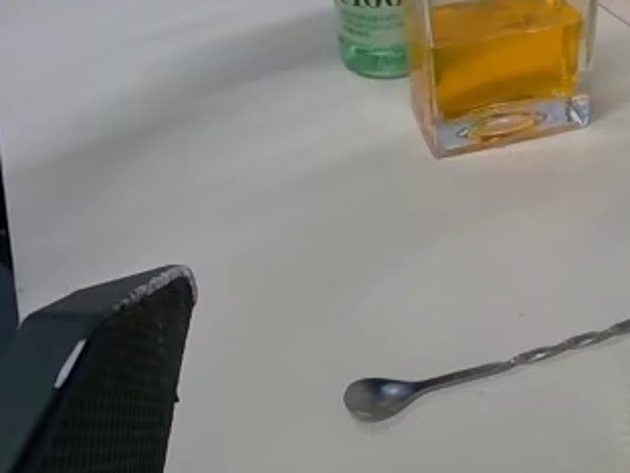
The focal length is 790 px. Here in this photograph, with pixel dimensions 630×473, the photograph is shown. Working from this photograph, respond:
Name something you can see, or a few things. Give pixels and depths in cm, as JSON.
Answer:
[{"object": "square bottle", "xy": [505, 31], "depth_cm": 38.2}, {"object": "long spoon", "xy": [491, 366], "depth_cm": 31.9}]

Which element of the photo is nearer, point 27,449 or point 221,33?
point 27,449

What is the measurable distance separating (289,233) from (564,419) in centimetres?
16.1

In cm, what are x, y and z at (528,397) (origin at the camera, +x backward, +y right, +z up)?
(-30.6, 8.3, -6.3)

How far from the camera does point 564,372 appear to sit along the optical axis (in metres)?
0.312

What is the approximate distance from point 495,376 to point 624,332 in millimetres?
60

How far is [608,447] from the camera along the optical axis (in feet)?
0.939

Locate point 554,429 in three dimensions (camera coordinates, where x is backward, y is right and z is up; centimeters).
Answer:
(-29.5, 9.0, -7.3)

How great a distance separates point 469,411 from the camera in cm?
30.5

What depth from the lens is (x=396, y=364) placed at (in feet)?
1.070

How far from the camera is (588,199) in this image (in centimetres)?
38.4

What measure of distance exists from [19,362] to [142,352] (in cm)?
1.7

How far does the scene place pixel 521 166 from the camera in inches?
16.13

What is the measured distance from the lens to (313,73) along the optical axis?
49.5 centimetres

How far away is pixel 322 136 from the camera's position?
44.9 centimetres

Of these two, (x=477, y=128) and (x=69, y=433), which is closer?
(x=69, y=433)

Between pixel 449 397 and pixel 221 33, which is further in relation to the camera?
pixel 221 33

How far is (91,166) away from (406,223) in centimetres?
18.3
